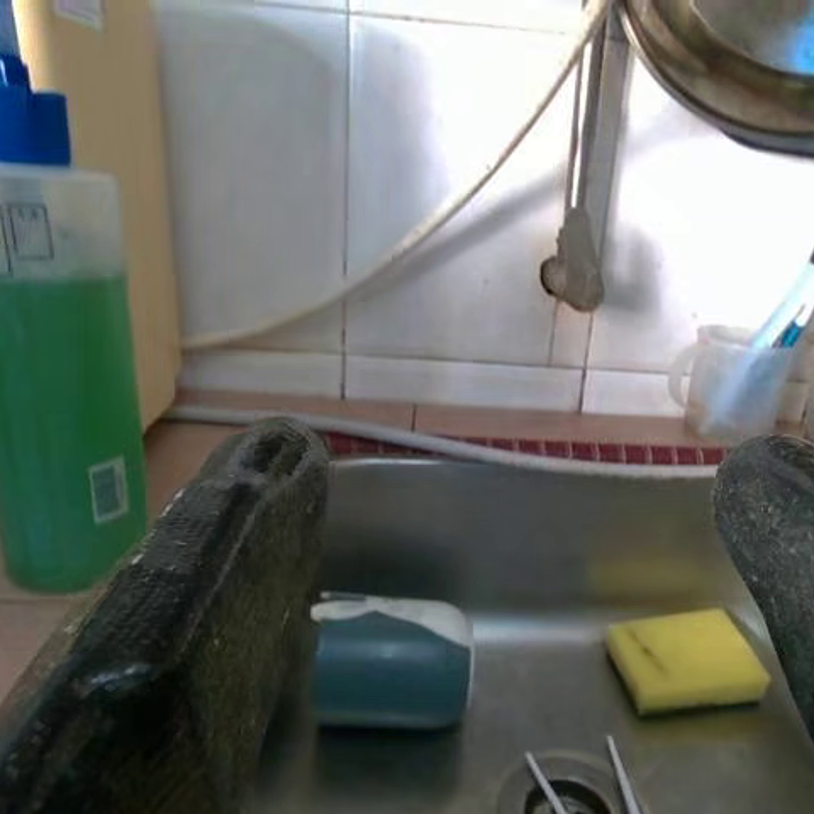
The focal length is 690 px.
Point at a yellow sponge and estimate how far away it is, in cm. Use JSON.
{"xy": [687, 660], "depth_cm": 47.1}
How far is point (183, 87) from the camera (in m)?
0.458
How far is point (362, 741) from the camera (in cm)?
41.9
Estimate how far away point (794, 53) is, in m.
0.409
